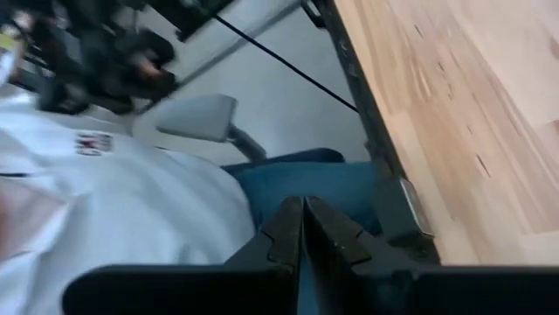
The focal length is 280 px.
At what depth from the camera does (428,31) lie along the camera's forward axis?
28.9 cm

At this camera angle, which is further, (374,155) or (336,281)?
(374,155)

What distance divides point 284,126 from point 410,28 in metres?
1.05

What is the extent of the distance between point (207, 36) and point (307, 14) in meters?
1.72

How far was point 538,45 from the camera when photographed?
232 millimetres

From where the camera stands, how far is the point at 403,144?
272 millimetres

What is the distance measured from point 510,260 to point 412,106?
14.9 centimetres

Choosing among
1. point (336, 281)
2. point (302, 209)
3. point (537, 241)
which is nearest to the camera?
point (336, 281)

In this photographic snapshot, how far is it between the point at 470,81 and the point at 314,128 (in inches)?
38.94

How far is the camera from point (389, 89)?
29.6 cm

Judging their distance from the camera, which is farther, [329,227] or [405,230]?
[405,230]

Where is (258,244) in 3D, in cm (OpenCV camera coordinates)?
(-0.4, 2.0, 6.5)

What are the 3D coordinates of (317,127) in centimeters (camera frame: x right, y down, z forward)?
(17.3, -13.1, 123.3)

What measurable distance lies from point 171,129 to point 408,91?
0.44 metres

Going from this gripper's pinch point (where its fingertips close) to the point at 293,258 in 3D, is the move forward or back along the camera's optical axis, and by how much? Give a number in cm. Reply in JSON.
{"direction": "back", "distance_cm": 5.0}

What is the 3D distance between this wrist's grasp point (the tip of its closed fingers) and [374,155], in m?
0.20

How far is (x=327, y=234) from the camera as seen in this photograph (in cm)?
7.2

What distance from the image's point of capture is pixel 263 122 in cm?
142.8

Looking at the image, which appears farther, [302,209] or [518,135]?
[518,135]

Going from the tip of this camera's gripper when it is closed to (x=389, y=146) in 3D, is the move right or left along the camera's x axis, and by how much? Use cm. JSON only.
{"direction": "right", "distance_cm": 9.9}

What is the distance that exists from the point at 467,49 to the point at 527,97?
0.222 ft

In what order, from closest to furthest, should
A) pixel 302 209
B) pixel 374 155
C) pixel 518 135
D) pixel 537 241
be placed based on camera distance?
pixel 302 209
pixel 537 241
pixel 518 135
pixel 374 155

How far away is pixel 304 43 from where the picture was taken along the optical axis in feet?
4.62

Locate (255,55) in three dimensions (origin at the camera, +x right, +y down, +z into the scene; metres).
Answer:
(-0.125, -0.575, 1.602)

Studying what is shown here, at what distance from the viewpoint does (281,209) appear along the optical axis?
3.34 inches

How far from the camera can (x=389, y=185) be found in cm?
21.8

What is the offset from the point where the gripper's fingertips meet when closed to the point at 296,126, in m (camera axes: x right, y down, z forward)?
(0.076, -0.160, 1.190)
